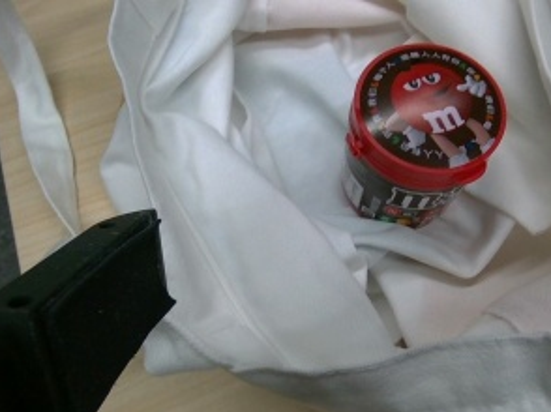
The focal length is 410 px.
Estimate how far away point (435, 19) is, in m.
0.237
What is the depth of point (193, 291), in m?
0.160
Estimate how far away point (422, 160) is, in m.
0.159
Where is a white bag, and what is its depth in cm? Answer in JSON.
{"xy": [308, 283], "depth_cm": 16.6}
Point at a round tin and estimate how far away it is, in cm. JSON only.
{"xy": [428, 115], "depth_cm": 16.3}
